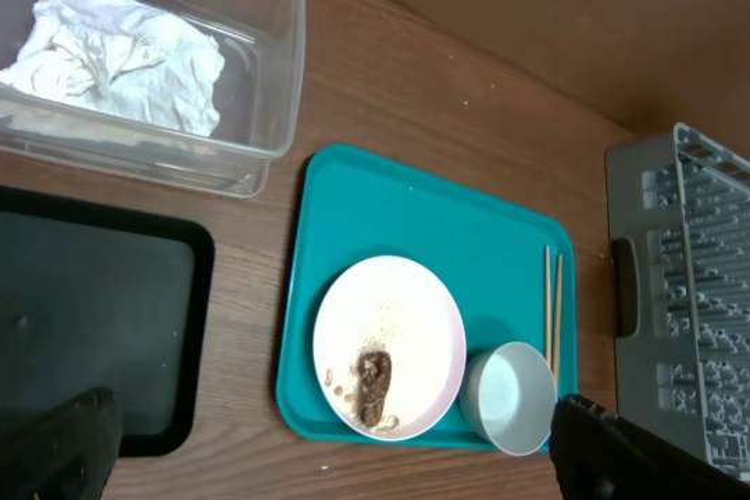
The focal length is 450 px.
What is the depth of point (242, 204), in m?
0.444
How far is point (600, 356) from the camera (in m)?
0.642
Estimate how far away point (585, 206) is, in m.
0.692
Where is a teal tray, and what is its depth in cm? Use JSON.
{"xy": [384, 209], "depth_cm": 51.9}
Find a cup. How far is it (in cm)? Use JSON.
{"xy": [507, 393], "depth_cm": 53.5}
